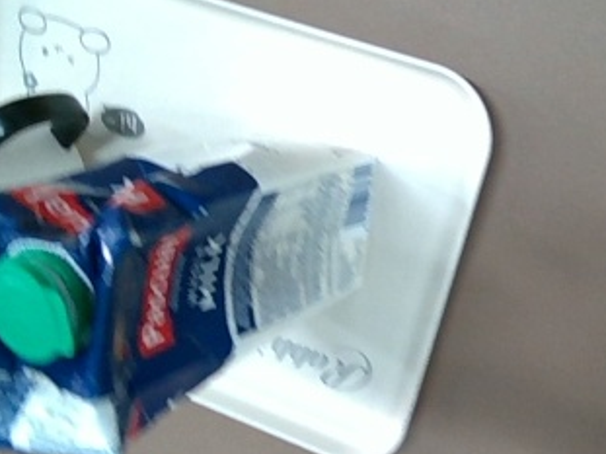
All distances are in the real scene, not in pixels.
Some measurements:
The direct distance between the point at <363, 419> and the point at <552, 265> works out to 137 mm.
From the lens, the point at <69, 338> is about 216 mm away.
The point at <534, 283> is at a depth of 357 mm.
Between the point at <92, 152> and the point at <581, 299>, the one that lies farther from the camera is the point at <92, 152>.
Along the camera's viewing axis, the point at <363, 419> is 410 mm out.
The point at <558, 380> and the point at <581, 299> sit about 45 mm from each other.
